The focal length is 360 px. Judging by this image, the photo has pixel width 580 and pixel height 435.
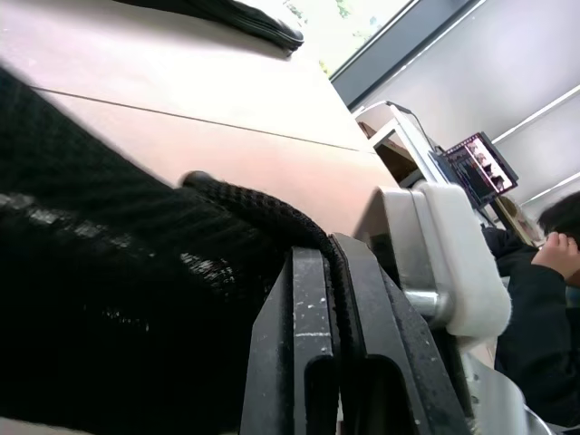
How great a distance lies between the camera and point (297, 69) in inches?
23.97

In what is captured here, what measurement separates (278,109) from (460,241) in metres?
0.39

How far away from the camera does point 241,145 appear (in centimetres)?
33.9

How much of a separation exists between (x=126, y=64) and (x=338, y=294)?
0.926 feet

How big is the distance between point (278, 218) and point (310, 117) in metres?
0.47

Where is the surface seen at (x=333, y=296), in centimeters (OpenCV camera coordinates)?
(0.8, 1.4, 6.8)

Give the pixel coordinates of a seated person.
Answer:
(552,300)

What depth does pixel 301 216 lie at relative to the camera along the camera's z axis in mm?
90

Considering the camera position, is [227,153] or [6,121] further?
[227,153]

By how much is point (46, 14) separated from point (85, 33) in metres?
0.03

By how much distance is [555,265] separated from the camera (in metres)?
0.85

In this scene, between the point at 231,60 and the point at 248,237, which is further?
the point at 231,60

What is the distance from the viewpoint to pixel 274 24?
51.3 centimetres

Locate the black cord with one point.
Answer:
(262, 213)

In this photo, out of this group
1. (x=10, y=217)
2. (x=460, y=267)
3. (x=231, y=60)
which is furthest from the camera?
(x=231, y=60)

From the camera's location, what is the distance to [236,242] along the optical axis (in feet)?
0.30

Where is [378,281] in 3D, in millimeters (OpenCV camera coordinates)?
(17, 11, 69)

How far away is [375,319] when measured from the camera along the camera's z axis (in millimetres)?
60

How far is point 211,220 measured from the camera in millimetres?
93
